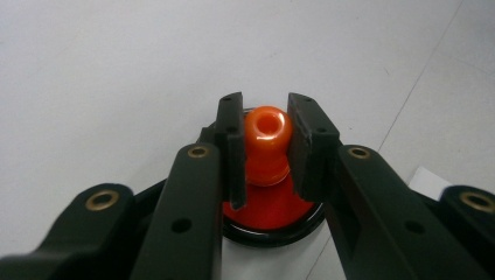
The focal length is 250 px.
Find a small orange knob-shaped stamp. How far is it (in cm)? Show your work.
Position in the image: (266, 121)
Edges: (267, 106), (267, 186)
Span in pixels = 186 - 106 = 80 px
Physical span ≈ 3.2 cm
Distance = focal length × physical span / span in pixels = 250 × 3.2 / 80 = 10.0 cm
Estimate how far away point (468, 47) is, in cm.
18.6
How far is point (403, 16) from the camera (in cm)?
20.1
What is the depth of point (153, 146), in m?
0.129
